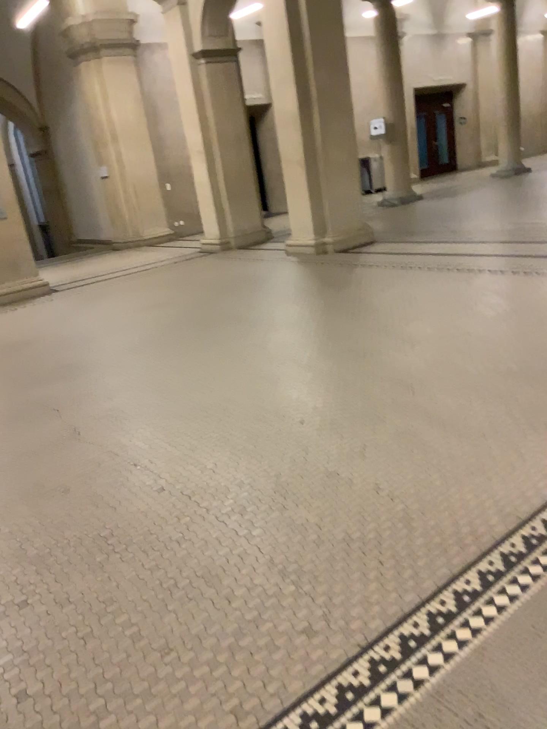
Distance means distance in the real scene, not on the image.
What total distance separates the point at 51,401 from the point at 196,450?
1.61 metres

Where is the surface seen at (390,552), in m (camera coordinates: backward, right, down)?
(-2.12, 0.42, 0.69)

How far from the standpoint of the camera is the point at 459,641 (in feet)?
5.62

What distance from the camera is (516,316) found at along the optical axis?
4434 millimetres

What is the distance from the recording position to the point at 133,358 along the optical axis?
16.0 ft

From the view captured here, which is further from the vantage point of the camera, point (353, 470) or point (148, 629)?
point (353, 470)

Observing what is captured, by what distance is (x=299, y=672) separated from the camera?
1696mm

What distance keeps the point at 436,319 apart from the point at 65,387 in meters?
2.86

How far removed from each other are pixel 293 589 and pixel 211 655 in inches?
13.8

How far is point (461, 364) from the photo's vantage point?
3707mm

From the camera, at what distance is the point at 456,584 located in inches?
75.8

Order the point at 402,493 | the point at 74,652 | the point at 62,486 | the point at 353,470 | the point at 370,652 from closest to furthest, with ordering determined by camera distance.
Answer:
the point at 370,652, the point at 74,652, the point at 402,493, the point at 353,470, the point at 62,486

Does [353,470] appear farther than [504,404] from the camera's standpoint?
No

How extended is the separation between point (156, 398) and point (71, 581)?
1.79 m

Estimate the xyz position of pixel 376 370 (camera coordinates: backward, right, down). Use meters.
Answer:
(-3.83, 0.66, 0.09)

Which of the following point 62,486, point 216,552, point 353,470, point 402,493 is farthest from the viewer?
point 62,486

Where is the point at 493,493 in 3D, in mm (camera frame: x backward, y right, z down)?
(-2365, 865, 534)

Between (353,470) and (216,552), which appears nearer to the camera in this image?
(216,552)

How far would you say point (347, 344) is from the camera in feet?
14.4

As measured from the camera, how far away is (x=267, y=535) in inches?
92.0

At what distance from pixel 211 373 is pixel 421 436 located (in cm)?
180

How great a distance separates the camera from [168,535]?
8.01 feet

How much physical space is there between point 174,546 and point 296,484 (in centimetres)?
61
